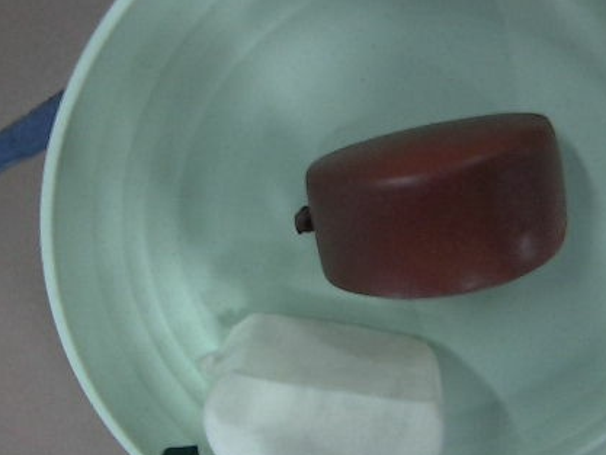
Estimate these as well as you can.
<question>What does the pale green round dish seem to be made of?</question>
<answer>It seems to be made of plastic.</answer>
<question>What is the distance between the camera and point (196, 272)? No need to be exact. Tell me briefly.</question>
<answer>Close to 0.19 metres.</answer>
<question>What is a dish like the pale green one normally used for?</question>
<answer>Holding or serving food</answer>
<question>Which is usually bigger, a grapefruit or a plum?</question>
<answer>A grapefruit</answer>
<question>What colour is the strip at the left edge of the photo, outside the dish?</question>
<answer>Blue</answer>
